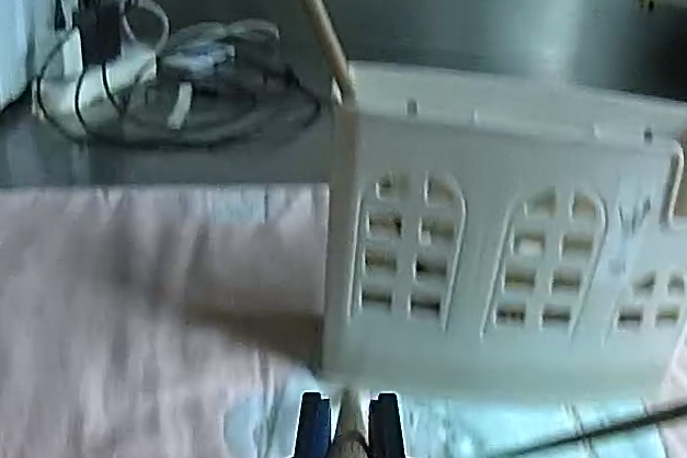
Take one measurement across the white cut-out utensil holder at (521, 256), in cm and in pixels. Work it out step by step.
Real size ≈ 15.5 cm
Edge pixels: (511, 399), (539, 82)
Size in the image = √((539 − 511)² + (399 − 82)²) = 318 px
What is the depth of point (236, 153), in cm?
59.5
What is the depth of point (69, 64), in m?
0.641
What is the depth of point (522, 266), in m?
0.286
